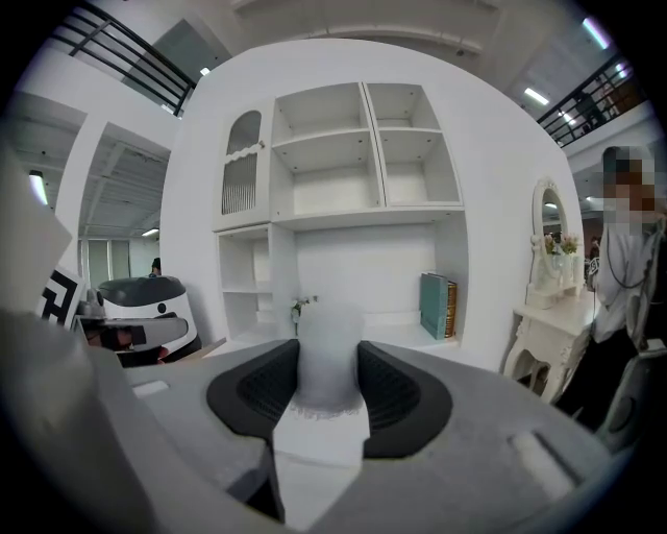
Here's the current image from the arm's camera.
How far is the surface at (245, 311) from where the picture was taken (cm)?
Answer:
The depth is 72.8 cm.
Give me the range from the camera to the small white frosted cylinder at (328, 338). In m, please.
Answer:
0.101 m from the camera.
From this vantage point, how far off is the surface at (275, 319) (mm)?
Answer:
About 560 mm from the camera.
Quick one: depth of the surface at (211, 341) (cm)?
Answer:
About 92.3 cm.
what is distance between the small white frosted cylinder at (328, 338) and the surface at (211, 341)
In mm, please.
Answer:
Approximately 1312 mm.
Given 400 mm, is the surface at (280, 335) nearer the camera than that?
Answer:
no
